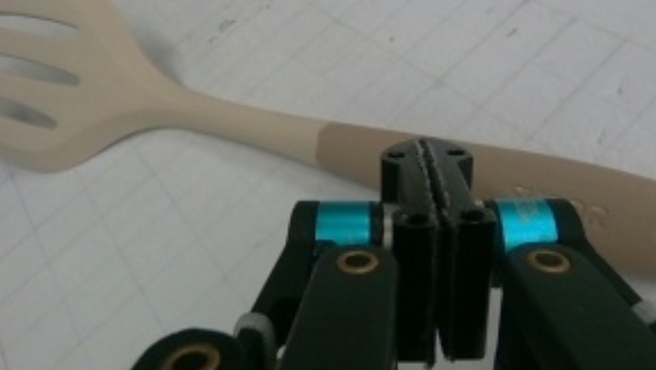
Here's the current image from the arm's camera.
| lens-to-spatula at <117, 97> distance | 20 cm |
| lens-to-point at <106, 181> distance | 20 cm |
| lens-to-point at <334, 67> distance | 19 cm |
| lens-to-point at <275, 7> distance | 22 cm |
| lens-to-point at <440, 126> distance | 16 cm |
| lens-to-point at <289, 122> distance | 17 cm |
